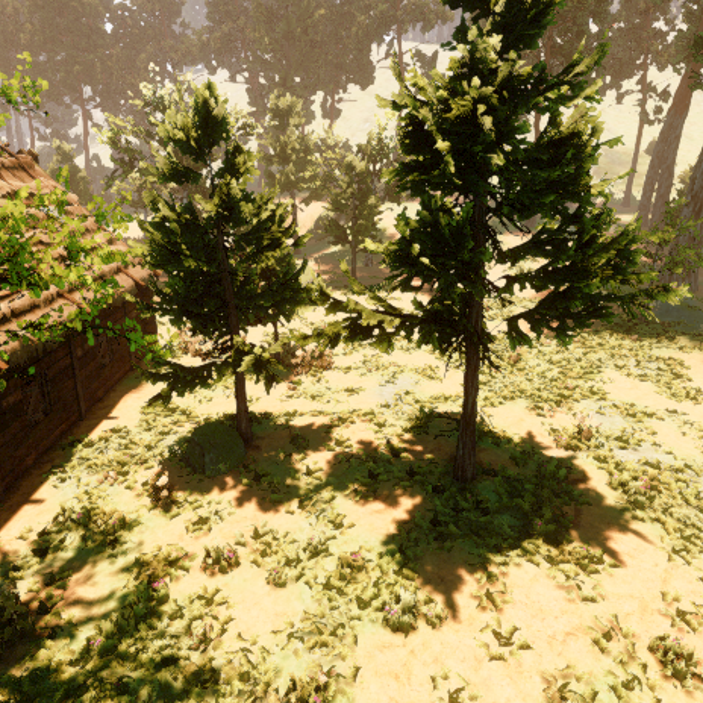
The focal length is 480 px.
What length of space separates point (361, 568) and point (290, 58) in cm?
6123

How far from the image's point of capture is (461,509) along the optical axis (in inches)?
430

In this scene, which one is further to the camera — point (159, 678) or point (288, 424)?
point (288, 424)

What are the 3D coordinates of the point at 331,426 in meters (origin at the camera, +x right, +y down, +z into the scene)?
(-0.59, 2.10, 13.95)

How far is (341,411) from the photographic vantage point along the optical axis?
49.3 feet

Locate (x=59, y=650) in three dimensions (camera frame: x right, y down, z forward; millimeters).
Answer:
(-4833, 4924, 8279)

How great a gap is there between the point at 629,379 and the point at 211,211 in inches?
588

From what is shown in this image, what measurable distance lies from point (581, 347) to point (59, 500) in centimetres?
1887

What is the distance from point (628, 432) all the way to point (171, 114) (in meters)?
14.2

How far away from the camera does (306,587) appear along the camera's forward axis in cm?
941

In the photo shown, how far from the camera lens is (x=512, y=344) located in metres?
9.80

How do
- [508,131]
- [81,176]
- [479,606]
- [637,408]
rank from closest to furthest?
1. [508,131]
2. [479,606]
3. [637,408]
4. [81,176]

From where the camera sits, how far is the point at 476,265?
8199 mm

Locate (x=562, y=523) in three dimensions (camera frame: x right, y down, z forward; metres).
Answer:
(4.41, 3.56, 10.40)

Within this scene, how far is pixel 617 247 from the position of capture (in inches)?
330

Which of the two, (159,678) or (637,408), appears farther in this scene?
(637,408)

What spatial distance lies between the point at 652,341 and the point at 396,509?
15.6 metres

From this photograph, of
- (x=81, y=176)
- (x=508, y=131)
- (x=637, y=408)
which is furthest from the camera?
(x=81, y=176)

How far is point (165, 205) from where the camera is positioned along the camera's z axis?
10115 mm

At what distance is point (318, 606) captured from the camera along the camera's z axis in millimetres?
8956

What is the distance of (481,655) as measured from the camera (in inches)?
321

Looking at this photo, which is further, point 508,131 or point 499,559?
point 499,559

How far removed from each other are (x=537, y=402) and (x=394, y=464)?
227 inches
